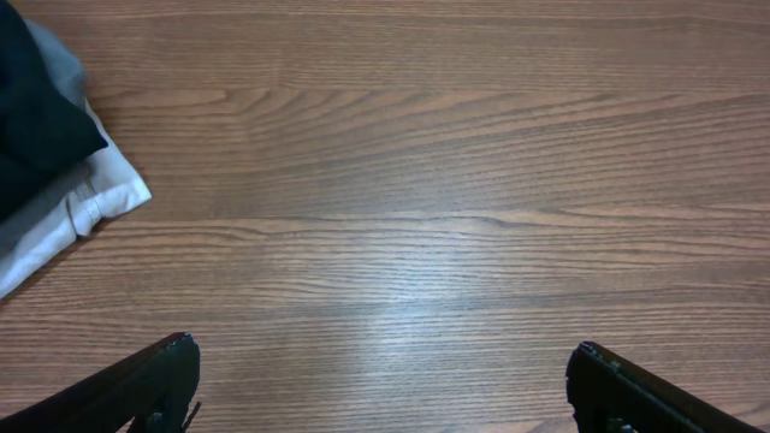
If only the right half of the picture were kept, would the part of the black cloth near <49, 132> be cropped out?
Yes.

Would the NumPy slice img[:, img.shape[1] // 2:] include the part of the grey cloth near <65, 70>?
No.

